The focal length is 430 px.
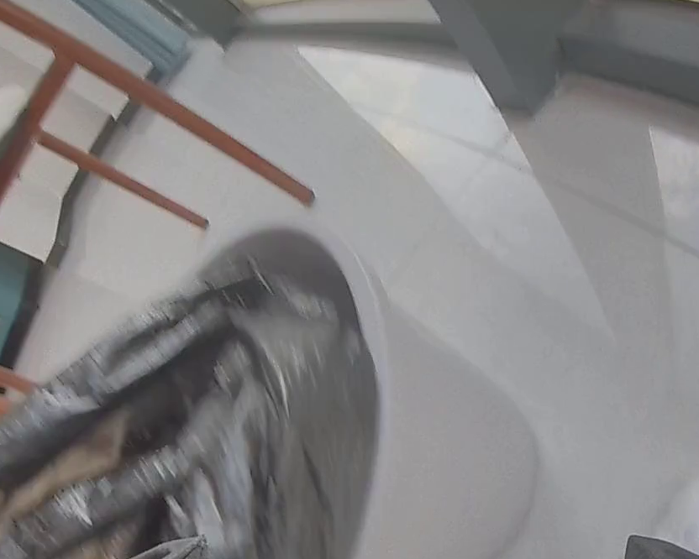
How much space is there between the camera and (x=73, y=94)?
2.21m

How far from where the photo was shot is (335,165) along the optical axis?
0.68 meters

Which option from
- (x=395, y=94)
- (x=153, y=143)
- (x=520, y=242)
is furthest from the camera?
(x=153, y=143)

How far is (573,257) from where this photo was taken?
1.175 feet

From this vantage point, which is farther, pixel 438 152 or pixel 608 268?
pixel 438 152

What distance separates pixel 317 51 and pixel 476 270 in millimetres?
772

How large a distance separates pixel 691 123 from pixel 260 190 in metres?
0.69

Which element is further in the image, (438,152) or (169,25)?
(169,25)

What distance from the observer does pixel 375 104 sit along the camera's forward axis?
68.7 cm

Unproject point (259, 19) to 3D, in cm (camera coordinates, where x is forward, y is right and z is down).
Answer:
(130.7, -30.4, -82.8)

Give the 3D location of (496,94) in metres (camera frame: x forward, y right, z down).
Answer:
(0.474, 0.164, -0.220)

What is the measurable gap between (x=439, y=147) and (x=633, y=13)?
10.70 inches

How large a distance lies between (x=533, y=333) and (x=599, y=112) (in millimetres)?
252

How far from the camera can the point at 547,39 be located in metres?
0.41

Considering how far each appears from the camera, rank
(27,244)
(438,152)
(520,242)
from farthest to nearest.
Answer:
(27,244) → (438,152) → (520,242)

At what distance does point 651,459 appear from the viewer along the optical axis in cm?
24.7

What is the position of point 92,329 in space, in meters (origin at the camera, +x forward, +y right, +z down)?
(1.273, -0.802, 0.136)

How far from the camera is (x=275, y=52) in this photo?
45.87 inches

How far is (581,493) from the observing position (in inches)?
10.62

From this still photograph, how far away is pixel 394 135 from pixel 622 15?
13.17 inches

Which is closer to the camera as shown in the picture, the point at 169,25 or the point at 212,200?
the point at 212,200

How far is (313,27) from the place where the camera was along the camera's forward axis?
96.6cm

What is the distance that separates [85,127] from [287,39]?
1.89m
